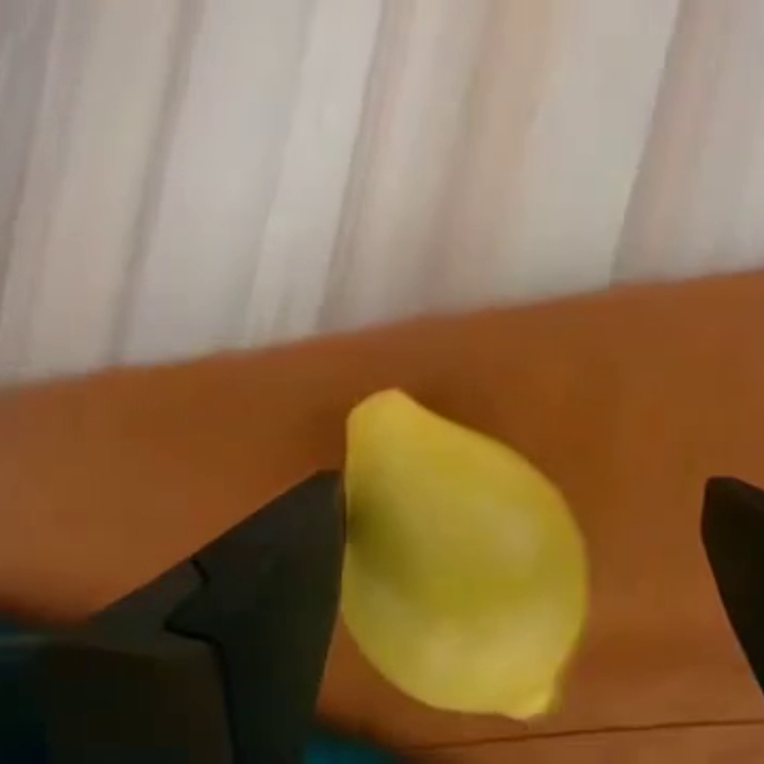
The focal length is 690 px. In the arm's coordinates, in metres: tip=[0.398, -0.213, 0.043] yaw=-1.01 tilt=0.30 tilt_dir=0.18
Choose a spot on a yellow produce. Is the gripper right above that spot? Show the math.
Yellow produce: at (467, 563)
Where the gripper would land: (512, 495)
Gap right in the picture ~ -0.008 m
Gap up in the picture ~ -0.010 m
Picture right, in the arm's axes = (cos(yaw), sin(yaw)) = (cos(-1.01), sin(-1.01)) = (0.532, -0.847)
Picture up, in the arm's axes = (-sin(yaw), cos(yaw)) = (0.847, 0.532)
Move = gap right * picture right + gap up * picture up = -0.008 * (0.532, -0.847) + (-0.010) * (0.847, 0.532) = (-0.013, 0.001) m
New position = tip + move = (0.398, -0.213) + (-0.013, 0.001) = (0.385, -0.212) m
Length of the move = sqrt((-0.013)**2 + 0.001**2) = 0.013 m
Lined up (within 0.02 m)? 0.013 < 0.02, so yes
